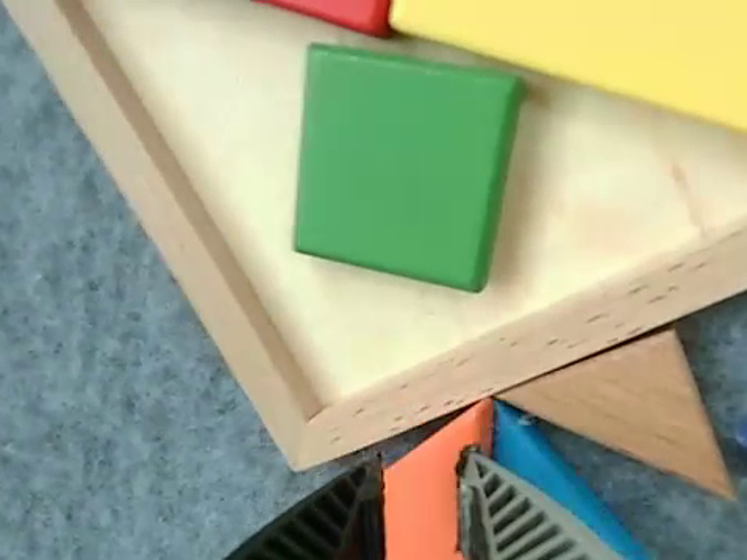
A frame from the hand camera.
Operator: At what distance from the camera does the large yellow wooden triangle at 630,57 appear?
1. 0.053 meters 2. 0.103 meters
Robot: 2. 0.103 meters
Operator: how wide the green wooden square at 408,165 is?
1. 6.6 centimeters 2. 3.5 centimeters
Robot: 2. 3.5 centimeters
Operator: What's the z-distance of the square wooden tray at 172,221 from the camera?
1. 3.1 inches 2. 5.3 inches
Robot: 2. 5.3 inches
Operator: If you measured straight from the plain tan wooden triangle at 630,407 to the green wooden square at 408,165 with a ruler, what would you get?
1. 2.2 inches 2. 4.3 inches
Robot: 1. 2.2 inches
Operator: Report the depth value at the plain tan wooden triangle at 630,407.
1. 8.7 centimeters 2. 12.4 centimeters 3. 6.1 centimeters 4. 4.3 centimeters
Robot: 2. 12.4 centimeters
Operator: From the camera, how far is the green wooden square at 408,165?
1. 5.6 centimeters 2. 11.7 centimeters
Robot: 2. 11.7 centimeters
